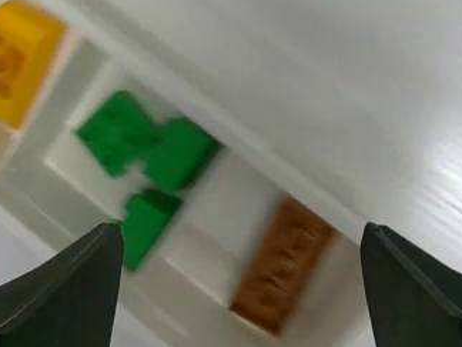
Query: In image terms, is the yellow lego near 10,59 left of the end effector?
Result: yes
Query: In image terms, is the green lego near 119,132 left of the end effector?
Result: yes
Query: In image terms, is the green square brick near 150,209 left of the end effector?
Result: yes
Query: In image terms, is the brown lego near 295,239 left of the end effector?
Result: no
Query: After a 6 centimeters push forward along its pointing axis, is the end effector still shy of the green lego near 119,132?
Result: yes
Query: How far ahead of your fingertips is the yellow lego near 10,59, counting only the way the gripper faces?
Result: 6 inches
